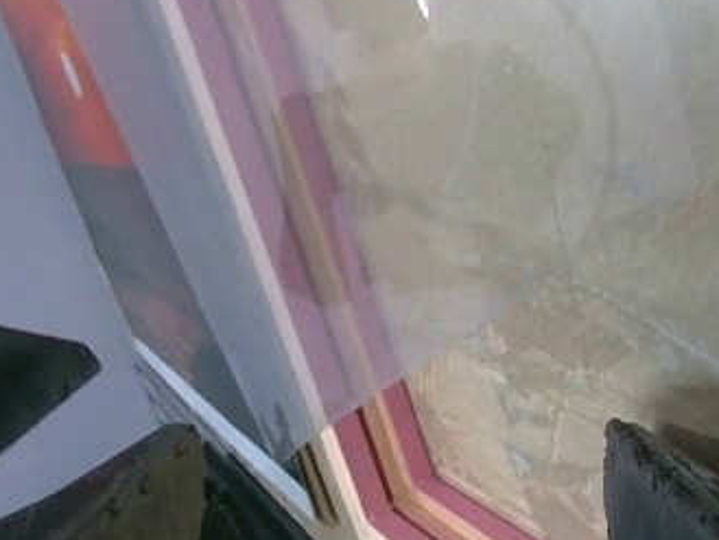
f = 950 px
In this photo, of pixel (68, 5) and pixel (647, 40), the one closer to the camera is pixel (647, 40).
In this photo, of pixel (667, 324) and pixel (237, 81), the one closer to the camera is pixel (667, 324).
In this photo, of pixel (175, 256) and pixel (239, 1), the one closer to the camera is pixel (239, 1).
The depth of pixel (125, 291) is 65 centimeters.
Straight-line distance, pixel (667, 324) to pixel (239, 1): 13 centimeters.
